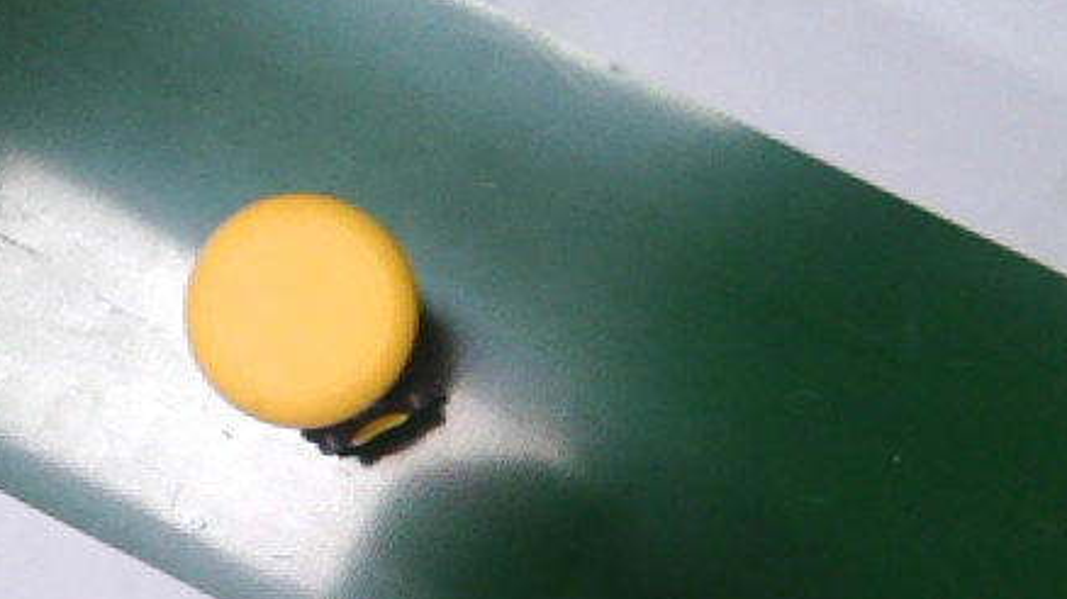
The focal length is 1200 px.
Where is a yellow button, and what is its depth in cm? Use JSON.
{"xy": [303, 312], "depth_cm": 18.6}
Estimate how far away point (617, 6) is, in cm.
33.6
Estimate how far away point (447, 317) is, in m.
0.264
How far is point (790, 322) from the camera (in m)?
0.262
